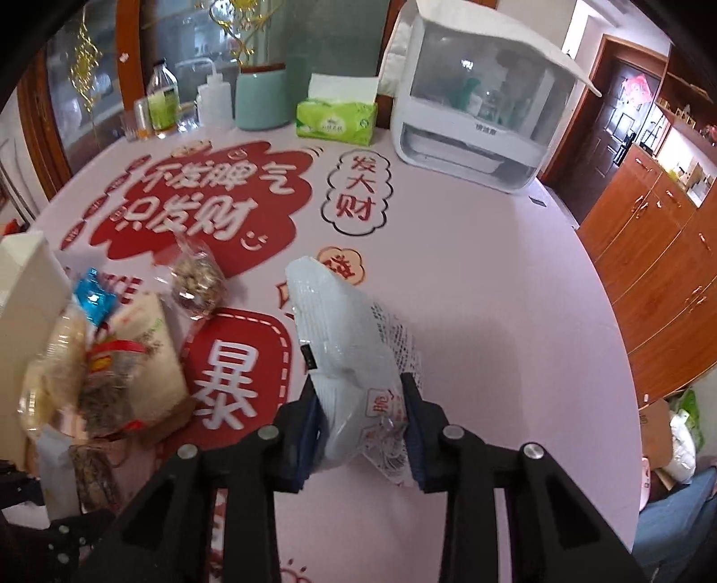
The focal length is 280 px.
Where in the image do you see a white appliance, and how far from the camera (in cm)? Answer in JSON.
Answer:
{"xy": [484, 103], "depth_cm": 27.7}

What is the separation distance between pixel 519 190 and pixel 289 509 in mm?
528

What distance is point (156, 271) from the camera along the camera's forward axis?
0.221 meters

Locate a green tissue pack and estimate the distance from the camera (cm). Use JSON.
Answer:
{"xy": [336, 115], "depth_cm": 36.6}

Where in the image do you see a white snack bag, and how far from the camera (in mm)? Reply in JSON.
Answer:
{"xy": [345, 354], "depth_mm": 98}

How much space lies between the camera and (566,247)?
0.345m

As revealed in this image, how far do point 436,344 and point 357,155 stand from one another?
1.060ft

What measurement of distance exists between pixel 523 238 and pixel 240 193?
15.07 inches

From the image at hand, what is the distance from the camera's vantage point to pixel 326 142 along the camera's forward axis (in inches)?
15.79

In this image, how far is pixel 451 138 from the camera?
1.070ft

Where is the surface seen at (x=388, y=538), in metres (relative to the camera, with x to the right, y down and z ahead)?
(0.019, 0.153, 0.134)

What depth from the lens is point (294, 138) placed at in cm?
40.4

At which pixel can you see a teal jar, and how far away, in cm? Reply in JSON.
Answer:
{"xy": [262, 97], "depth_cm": 35.8}

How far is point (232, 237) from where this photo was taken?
0.841 ft

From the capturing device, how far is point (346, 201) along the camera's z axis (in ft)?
1.013

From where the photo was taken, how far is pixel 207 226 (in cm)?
26.1

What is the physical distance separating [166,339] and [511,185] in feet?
1.698

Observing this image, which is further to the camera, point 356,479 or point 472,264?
point 472,264

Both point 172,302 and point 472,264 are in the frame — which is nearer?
point 172,302

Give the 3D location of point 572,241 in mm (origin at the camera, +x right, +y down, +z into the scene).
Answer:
(369, -116, 360)
